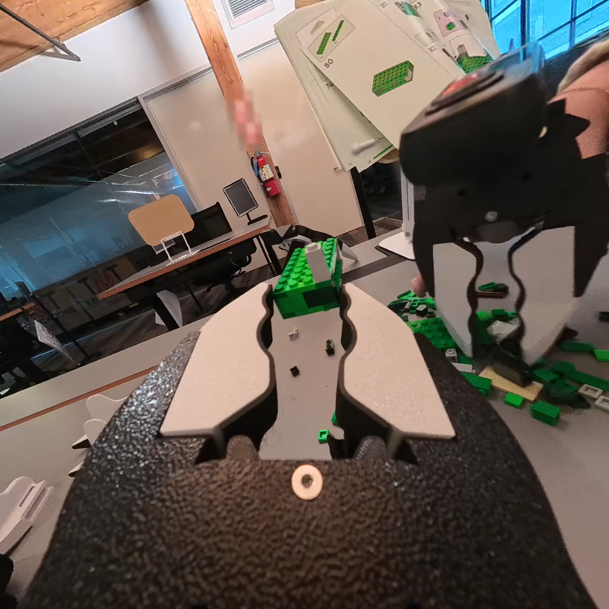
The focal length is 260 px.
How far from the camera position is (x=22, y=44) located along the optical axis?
267.6cm

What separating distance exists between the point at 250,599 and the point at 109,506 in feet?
0.106

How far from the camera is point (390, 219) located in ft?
11.891

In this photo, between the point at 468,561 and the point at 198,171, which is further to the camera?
the point at 198,171

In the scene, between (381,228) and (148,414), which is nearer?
(148,414)

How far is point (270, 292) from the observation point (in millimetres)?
119

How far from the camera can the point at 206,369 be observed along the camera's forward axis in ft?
0.256

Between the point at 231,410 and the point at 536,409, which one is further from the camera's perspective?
the point at 536,409

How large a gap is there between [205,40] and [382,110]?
8.095 ft

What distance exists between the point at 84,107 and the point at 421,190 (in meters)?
4.340

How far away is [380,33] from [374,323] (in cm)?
37.7

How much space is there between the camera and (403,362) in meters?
0.081

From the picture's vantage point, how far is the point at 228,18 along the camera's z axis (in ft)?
9.125

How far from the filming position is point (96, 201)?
3.547 m

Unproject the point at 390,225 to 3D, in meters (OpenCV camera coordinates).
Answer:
(1.121, -1.022, 3.313)

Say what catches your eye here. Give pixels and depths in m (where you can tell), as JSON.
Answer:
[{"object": "red fire extinguisher", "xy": [267, 176], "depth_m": 2.202}, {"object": "grey table", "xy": [329, 389]}, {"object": "open instruction booklet", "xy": [372, 82], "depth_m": 0.292}, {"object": "tall grey brick", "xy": [317, 263], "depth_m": 0.120}]

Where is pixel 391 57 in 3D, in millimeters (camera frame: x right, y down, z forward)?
(99, -281, 290)

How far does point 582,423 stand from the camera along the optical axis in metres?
0.140
